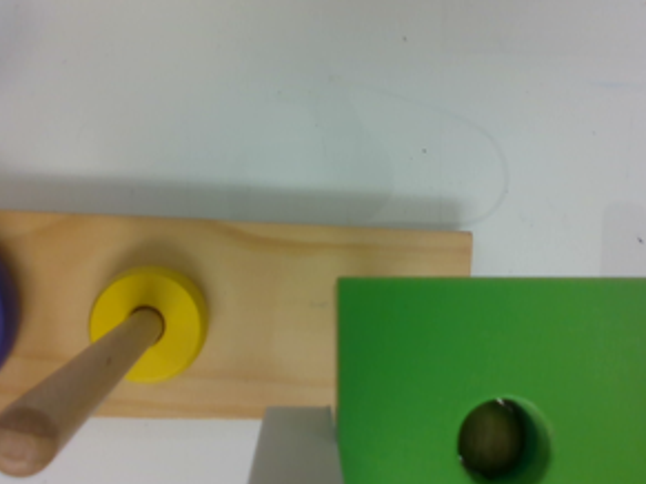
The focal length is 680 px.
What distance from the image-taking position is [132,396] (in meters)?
0.291

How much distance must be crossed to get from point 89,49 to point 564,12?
219 millimetres

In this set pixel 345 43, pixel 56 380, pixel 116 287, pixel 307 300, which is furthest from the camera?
pixel 345 43

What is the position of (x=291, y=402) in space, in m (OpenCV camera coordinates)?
(-0.014, 0.070, 0.296)

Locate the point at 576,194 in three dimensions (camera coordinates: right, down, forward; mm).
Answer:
(119, -23, 324)

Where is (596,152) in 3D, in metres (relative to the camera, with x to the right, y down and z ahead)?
(0.129, -0.042, 0.325)

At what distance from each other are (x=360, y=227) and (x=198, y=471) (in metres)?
0.136

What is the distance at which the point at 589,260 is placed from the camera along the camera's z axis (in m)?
0.325

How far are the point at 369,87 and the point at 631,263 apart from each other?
14.9 cm

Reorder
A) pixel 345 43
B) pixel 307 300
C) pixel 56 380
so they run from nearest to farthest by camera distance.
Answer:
pixel 56 380
pixel 307 300
pixel 345 43

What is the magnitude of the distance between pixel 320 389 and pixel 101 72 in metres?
0.172

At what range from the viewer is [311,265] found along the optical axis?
0.965 feet

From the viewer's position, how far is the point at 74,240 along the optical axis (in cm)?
28.8

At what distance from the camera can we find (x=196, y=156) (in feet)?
1.022

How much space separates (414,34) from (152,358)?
0.186 m

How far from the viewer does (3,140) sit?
1.002ft

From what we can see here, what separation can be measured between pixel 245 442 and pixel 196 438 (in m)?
0.022

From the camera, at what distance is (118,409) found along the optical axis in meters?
0.291

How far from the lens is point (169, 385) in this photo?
29.2cm

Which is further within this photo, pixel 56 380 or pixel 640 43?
pixel 640 43

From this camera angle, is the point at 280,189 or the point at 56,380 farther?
the point at 280,189

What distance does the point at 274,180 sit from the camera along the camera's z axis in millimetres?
314

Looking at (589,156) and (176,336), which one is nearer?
(176,336)
